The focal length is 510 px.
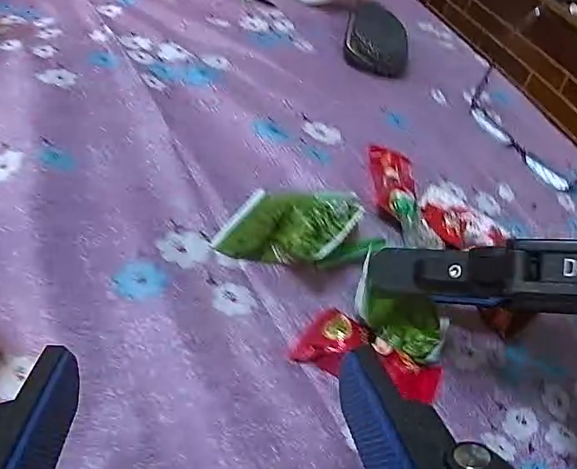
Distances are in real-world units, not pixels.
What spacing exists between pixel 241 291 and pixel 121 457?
0.097 m

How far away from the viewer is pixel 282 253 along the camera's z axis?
0.836 ft

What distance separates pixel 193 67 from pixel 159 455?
0.920ft

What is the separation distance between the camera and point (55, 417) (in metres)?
0.091

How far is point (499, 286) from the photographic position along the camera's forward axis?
175 millimetres

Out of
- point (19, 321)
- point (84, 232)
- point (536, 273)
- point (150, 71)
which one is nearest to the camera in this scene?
point (536, 273)

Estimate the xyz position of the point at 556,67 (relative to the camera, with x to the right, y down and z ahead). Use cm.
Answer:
(62.2, -36.6, 100.6)

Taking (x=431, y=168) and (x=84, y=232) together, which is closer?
(x=84, y=232)

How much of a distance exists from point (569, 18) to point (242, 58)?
0.932 meters

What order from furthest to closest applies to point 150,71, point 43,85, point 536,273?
1. point 150,71
2. point 43,85
3. point 536,273

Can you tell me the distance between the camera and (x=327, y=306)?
0.250 meters

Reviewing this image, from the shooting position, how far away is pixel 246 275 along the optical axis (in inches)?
9.72

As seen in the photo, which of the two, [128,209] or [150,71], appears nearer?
[128,209]

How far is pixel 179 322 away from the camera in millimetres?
212

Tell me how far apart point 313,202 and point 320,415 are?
10.1 cm

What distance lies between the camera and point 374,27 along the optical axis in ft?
1.566

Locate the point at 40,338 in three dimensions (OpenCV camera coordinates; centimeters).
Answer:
(-9.7, 4.2, 18.2)

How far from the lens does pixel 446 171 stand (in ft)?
1.262

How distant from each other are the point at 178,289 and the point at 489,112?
0.404 metres

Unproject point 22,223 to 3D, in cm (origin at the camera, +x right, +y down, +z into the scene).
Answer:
(-12.3, -0.5, 21.5)

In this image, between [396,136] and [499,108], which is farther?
[499,108]

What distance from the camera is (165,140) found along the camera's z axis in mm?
289

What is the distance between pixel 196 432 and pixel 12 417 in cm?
10.9
